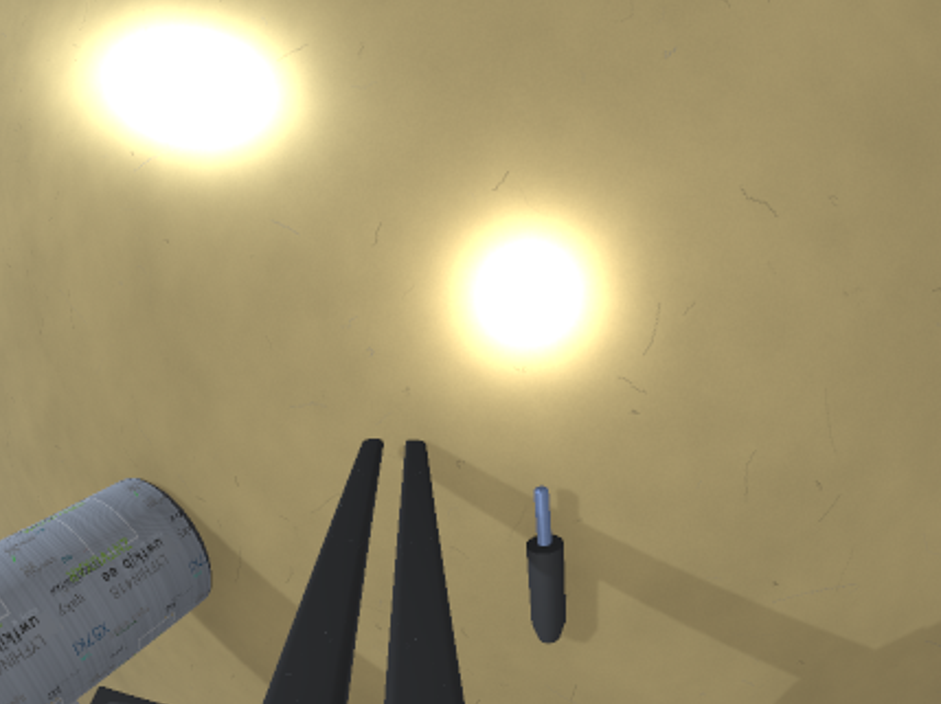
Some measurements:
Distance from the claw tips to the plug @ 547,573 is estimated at two inches.
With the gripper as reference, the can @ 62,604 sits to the left.
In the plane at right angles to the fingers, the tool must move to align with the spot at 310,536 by one inch left and two inches down.
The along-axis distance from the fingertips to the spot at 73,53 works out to three inches.
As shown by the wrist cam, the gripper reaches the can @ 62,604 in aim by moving down.
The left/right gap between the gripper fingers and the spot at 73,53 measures six inches left.
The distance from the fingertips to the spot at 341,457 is one inch.
